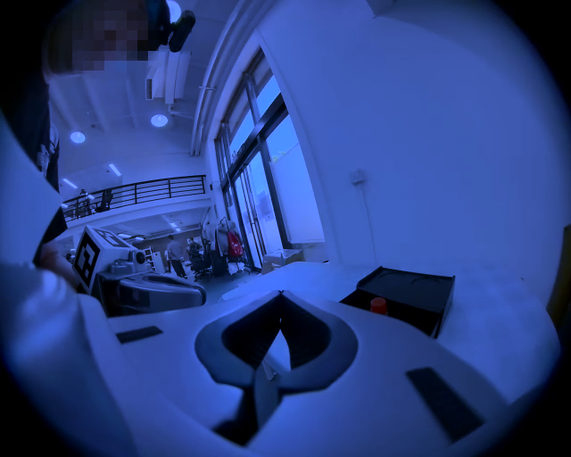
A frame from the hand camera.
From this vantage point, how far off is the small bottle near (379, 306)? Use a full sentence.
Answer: Relative to the camera, the small bottle near (379, 306) sits at a depth of 0.20 meters.
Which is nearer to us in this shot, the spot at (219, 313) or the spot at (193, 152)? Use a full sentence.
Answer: The nearer to the camera, of the spot at (219, 313) and the spot at (193, 152), is the spot at (219, 313).
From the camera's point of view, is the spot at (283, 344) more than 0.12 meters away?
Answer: Yes
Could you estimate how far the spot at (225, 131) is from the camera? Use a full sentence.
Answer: The distance from the camera to the spot at (225, 131) is 3.33 meters.
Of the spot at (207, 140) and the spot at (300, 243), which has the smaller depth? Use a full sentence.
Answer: The spot at (207, 140) and the spot at (300, 243) differ in depth, and the closer of them is the spot at (300, 243).
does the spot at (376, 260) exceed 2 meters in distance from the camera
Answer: No
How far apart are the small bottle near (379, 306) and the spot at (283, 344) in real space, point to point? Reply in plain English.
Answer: Straight-line distance, the small bottle near (379, 306) to the spot at (283, 344): 0.25 meters.
